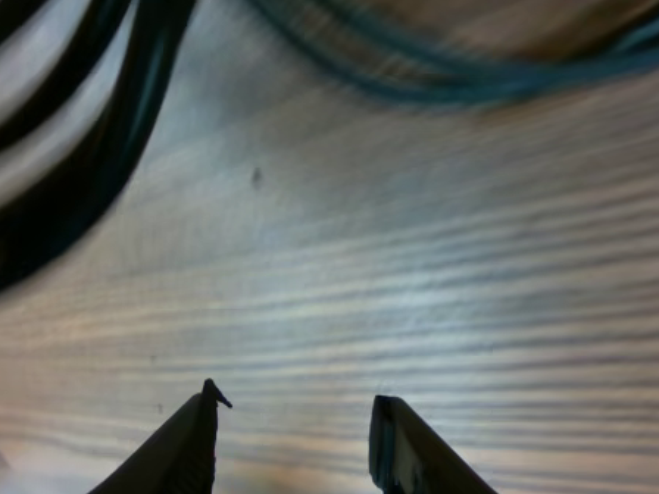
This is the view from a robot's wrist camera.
From the lens, the spot at [268, 180] is about 15.3 centimetres away.
The range from the camera to the spot at [239, 478] is 26.0 centimetres.
The image puts the spot at [322, 416] at a depth of 20.5 centimetres.
Between the spot at [450, 112] and the spot at [296, 297], the nearer to the camera turns out to be the spot at [450, 112].
The real-world distance between the spot at [324, 12] and the spot at [296, 297] is approximately 9.6 centimetres.
